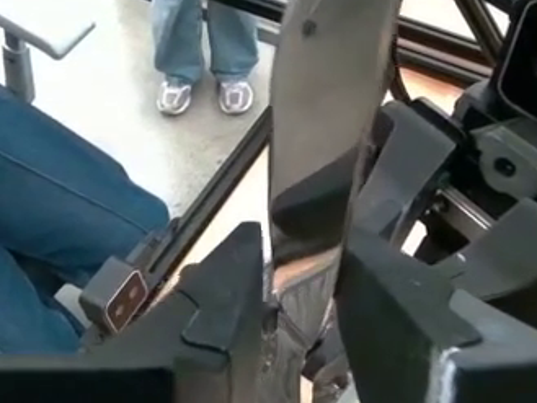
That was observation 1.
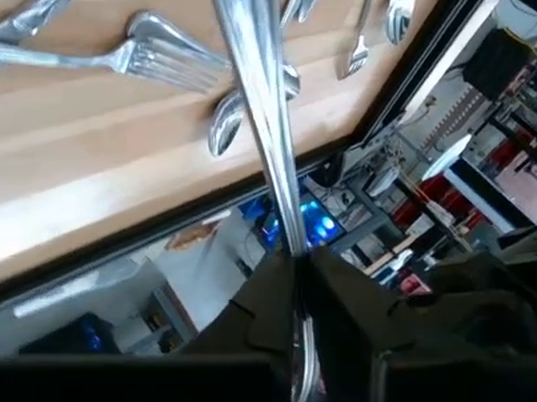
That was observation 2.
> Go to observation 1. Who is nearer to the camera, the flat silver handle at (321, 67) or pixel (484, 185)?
The flat silver handle at (321, 67) is in front.
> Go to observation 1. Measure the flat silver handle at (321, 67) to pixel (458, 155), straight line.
Looks like 11.0 centimeters.
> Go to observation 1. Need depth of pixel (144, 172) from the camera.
About 161.0 centimeters from the camera.
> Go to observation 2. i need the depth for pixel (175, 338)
The depth is 315.7 centimeters.
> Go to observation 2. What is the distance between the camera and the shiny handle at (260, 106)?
8.5 centimeters or so.
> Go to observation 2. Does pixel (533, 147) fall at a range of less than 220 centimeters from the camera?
No
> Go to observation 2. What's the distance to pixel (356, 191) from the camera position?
About 438.3 centimeters.
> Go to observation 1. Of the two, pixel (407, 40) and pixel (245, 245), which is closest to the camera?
Looks like pixel (245, 245).
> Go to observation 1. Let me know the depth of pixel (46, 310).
69.9 centimeters.
